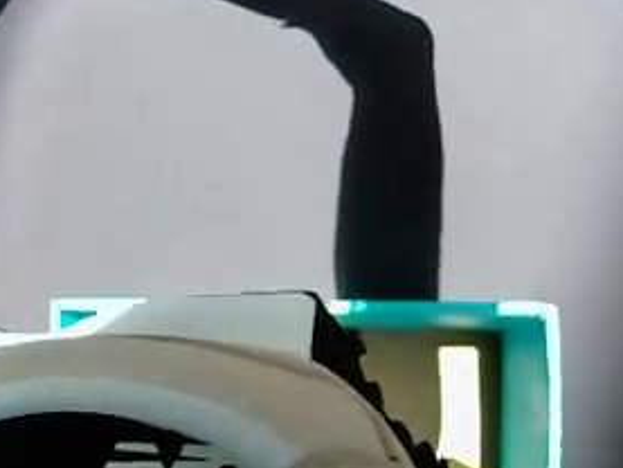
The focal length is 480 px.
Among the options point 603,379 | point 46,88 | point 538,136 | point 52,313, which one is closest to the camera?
point 52,313

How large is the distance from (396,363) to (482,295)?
0.10 metres

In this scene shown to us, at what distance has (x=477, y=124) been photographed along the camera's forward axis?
451 mm

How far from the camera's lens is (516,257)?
416mm

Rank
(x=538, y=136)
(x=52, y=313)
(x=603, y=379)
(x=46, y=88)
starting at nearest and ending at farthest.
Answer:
(x=52, y=313) → (x=603, y=379) → (x=538, y=136) → (x=46, y=88)

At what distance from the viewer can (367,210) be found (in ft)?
1.48

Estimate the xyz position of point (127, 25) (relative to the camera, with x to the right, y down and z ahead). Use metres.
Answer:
(-0.259, -0.277, 0.565)

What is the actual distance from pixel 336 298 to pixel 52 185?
38.1 cm

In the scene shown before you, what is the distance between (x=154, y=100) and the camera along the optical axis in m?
0.53

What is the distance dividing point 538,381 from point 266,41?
1.464ft

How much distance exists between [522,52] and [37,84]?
0.63m

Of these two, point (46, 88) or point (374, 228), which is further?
point (46, 88)

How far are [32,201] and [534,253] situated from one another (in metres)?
0.58

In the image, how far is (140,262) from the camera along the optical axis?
1.588 feet

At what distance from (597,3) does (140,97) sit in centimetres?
56.1

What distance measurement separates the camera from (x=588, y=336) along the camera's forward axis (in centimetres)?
38.7

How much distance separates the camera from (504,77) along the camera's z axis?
45.7cm

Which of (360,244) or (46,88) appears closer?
(360,244)

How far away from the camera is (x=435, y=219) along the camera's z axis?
0.44m

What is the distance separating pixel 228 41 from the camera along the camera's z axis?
0.53 m

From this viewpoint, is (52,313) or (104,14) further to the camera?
(104,14)

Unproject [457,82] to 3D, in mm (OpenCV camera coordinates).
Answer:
(146, -162, 465)

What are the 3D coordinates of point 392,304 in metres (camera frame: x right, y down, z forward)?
(0.050, 0.044, 0.290)
